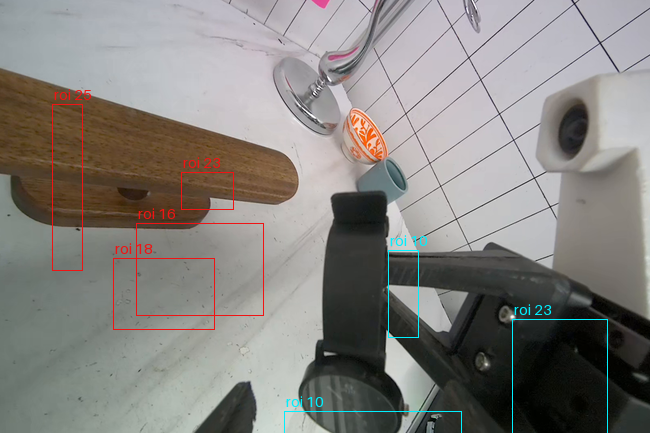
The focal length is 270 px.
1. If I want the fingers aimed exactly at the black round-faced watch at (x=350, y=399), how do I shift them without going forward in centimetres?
0.3 to the right; 1.5 down
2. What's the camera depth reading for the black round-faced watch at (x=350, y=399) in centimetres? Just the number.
10.9
